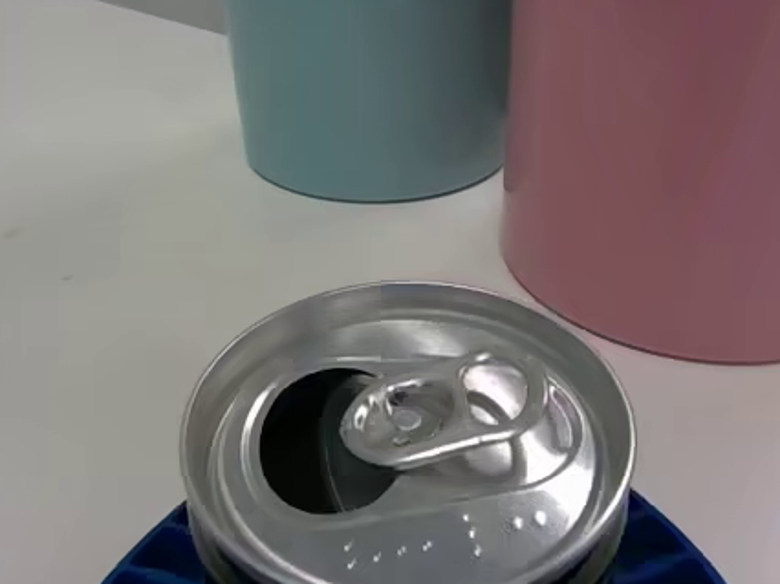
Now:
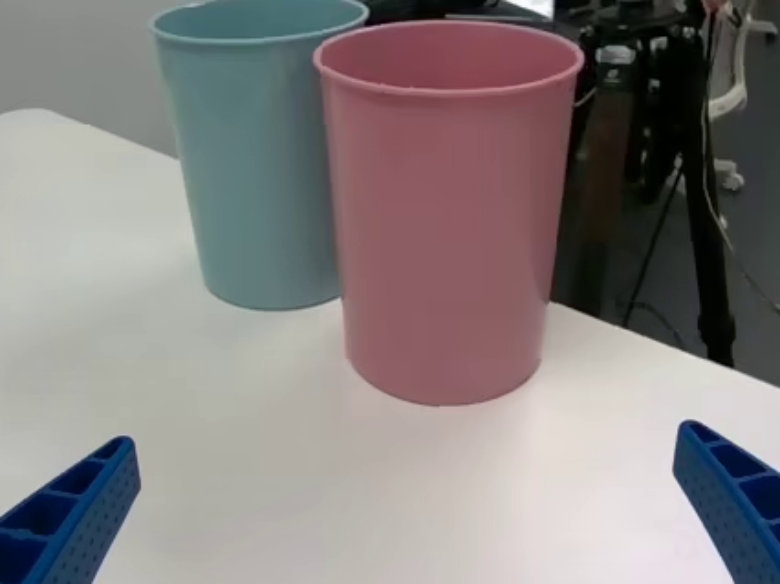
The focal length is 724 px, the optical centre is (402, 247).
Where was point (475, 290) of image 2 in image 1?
out of view
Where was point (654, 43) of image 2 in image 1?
out of view
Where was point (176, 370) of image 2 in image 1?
[207, 288]
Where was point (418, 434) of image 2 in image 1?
[702, 419]
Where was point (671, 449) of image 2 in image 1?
out of view
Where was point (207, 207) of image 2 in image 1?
[267, 10]
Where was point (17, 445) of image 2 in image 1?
out of view
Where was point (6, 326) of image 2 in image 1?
out of view
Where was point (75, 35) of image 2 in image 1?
out of view
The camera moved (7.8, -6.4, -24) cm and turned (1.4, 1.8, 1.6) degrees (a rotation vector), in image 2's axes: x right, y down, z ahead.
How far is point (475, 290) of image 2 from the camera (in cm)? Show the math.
In image 1: out of view, so can't triangulate
Estimated depth ≈ 44.3 cm
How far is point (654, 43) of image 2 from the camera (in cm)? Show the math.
In image 1: out of view, so can't triangulate
Estimated depth ≈ 86.6 cm
